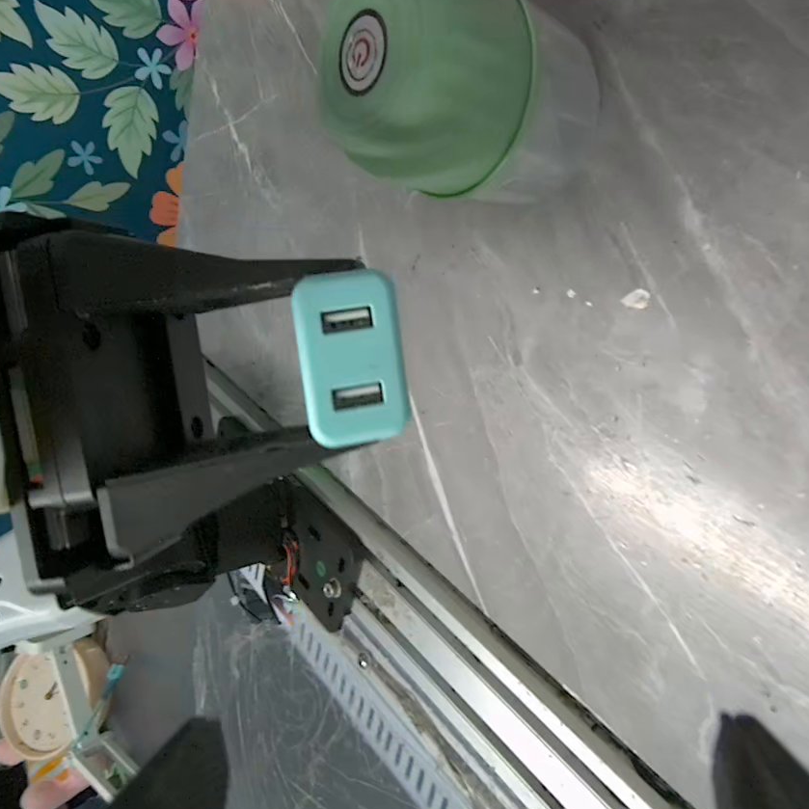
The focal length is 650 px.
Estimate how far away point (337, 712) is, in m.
0.470
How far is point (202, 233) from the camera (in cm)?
57.9
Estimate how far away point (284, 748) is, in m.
0.524
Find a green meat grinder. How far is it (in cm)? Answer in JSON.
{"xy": [428, 69], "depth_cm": 23.8}
